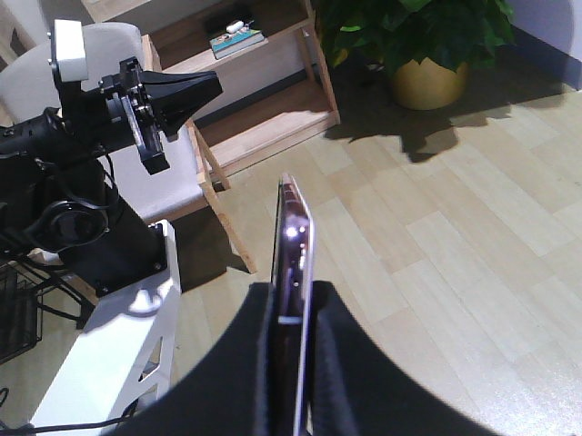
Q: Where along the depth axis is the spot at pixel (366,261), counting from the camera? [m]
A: It's roughly 1.391 m from the lens.
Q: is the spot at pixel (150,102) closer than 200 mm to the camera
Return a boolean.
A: false
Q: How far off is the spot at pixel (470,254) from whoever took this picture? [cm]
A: Approximately 131.1 cm.
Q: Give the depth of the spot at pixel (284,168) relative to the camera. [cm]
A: 177.6 cm or so.
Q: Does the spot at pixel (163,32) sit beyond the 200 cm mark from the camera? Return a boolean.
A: false
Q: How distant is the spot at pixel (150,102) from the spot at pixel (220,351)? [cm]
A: Around 37.7 cm, point to point.
